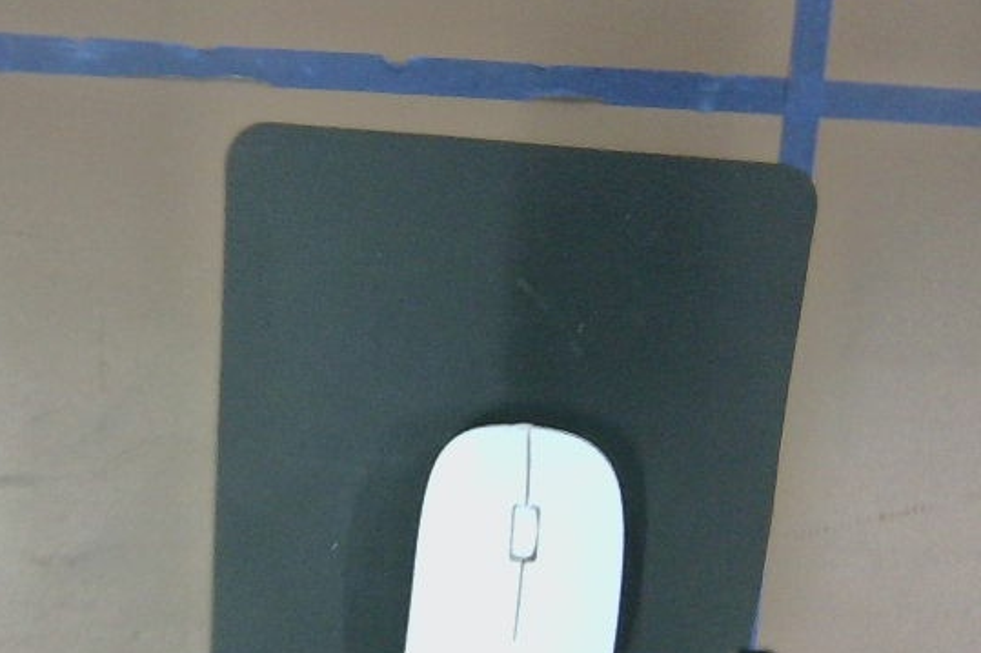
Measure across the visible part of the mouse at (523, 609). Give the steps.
Physical size ≈ 5.7 cm
Endpoints: (411, 597), (616, 619)
Apparent size = √((616 − 411)² + (619 − 597)²) = 206 px
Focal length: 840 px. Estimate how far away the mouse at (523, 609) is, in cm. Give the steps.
Depth = focal length × physical size / apparent size = 840 × 5.7 / 206 = 23.2 cm
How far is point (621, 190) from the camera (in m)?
0.232
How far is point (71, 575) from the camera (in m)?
0.251
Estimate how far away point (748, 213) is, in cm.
23.4
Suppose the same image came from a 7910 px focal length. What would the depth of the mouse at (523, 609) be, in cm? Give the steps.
Depth = focal length × physical size / apparent size = 7910 × 5.7 / 206 = 218.9 cm
